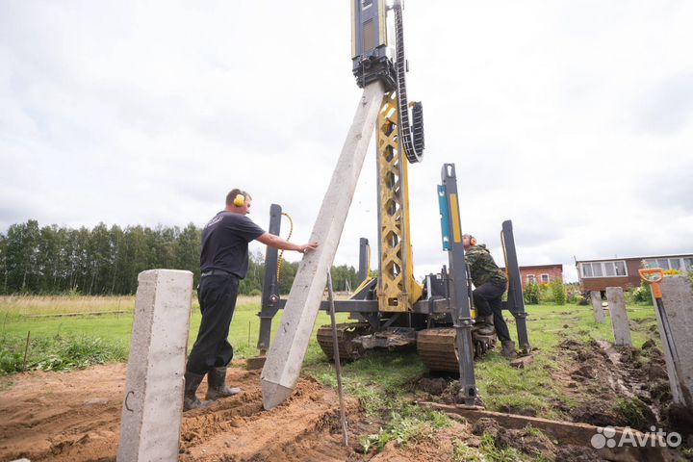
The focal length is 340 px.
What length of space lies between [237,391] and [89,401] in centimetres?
173

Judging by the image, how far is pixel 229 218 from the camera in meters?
3.51

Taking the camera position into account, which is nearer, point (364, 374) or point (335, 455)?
point (335, 455)

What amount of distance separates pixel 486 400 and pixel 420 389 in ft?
2.76

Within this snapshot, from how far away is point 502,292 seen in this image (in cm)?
682

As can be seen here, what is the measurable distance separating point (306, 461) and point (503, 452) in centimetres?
148

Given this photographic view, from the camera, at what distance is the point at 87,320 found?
15352mm

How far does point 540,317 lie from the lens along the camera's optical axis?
556 inches

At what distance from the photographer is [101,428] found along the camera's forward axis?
9.94ft

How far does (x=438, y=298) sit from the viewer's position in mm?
5262

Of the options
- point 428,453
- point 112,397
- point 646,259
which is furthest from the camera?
point 646,259

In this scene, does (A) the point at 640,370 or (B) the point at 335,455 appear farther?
(A) the point at 640,370

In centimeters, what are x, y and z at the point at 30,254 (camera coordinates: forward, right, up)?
(4975, -4627, -345)

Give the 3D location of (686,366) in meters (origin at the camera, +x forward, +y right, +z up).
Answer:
(3.25, 3.25, -1.29)

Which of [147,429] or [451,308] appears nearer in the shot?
[147,429]

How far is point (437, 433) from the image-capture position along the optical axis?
293cm

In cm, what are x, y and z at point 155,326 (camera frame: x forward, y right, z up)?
(192, -108, -54)

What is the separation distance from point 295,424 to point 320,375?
188 cm

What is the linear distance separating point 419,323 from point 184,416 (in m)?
4.25

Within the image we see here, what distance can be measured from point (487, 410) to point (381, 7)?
21.0 feet

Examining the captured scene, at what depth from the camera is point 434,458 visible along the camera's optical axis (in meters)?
2.49

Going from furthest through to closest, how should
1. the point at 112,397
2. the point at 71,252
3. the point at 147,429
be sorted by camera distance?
the point at 71,252
the point at 112,397
the point at 147,429

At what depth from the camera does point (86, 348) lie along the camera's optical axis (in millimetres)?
6672
